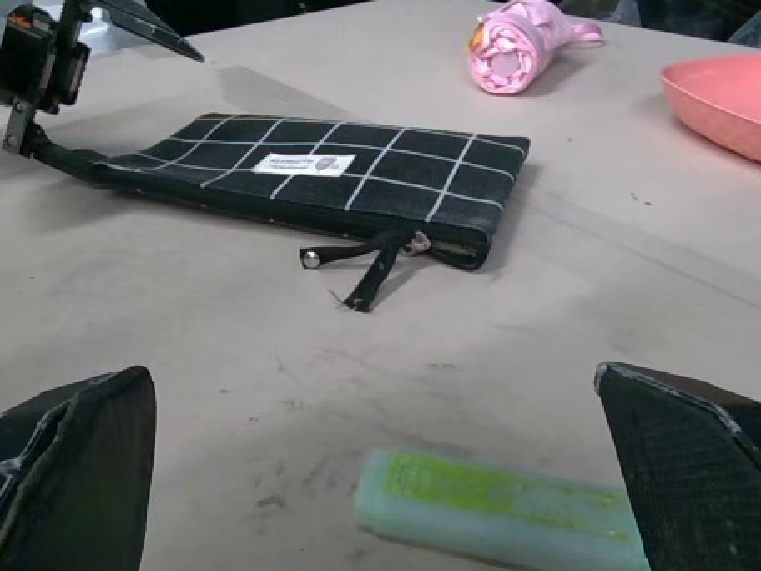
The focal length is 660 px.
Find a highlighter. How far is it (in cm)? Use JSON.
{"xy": [509, 518], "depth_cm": 17.1}
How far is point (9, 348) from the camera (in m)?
0.261
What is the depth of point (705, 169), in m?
0.367
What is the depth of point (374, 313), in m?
0.268
